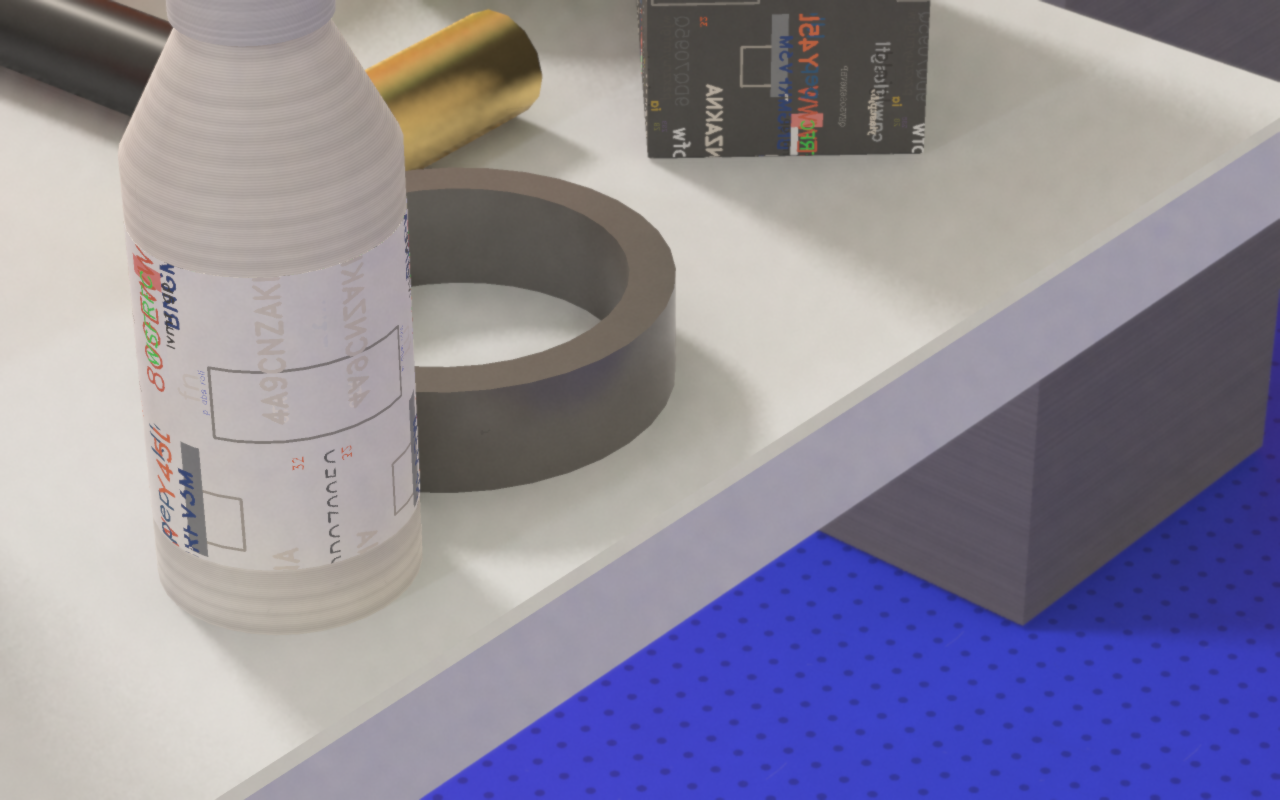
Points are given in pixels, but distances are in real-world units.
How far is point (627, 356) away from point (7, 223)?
0.17 meters

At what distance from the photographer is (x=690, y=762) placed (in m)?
2.04

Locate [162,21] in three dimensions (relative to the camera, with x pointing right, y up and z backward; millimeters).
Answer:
(-115, 92, -816)

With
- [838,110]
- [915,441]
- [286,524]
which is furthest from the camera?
[838,110]

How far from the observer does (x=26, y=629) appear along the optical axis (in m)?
0.65

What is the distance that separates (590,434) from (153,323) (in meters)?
0.11

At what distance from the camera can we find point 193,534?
2.088 ft

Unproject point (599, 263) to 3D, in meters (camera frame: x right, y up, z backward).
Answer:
(-0.009, 0.030, -0.735)

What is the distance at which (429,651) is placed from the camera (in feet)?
2.09

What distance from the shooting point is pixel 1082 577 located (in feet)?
7.20

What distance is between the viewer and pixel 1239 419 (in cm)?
229.3

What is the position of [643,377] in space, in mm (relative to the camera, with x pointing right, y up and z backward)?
(1, 5, -697)

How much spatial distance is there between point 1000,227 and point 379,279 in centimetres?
21.0

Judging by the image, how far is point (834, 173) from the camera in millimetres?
801

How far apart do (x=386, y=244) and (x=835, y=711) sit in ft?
4.91

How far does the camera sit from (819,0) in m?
0.79

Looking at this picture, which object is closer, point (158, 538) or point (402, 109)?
point (158, 538)

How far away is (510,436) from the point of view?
0.68 metres

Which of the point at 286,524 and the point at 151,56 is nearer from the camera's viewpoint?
the point at 286,524

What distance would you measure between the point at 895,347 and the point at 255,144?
0.19 metres

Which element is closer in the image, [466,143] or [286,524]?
[286,524]

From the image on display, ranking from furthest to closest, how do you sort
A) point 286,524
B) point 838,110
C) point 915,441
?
point 838,110 → point 915,441 → point 286,524
